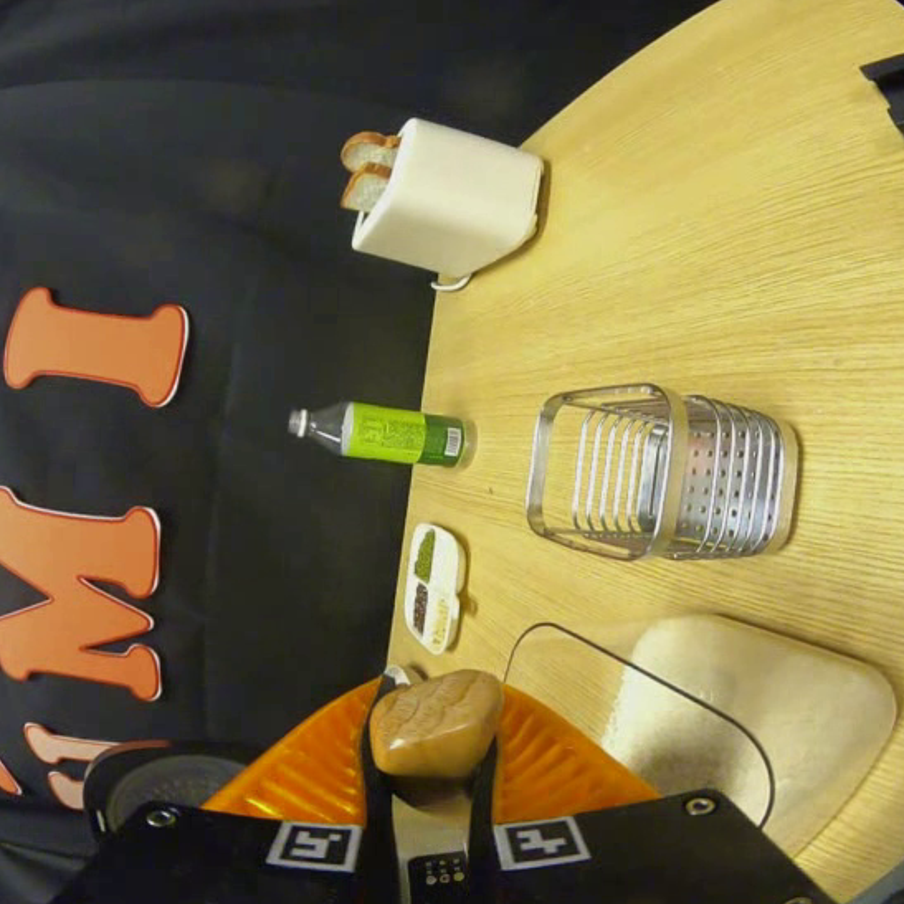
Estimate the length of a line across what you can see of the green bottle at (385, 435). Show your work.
True size ≈ 19.0 cm
Endpoints: (287, 421), (461, 446)
Size in pixels = √((461 − 287)² + (446 − 421)²) = 176 px
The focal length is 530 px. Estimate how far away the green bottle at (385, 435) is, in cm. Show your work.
Distance = focal length × true size ÷ size in pixels = 530 × 19.0 ÷ 176 = 57.2 cm
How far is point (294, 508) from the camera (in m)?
0.796
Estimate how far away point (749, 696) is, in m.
0.198
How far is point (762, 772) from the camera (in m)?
0.168
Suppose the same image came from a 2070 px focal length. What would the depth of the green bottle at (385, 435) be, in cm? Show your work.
Distance = focal length × true size ÷ size in pixels = 2070 × 19.0 ÷ 176 = 223.5 cm
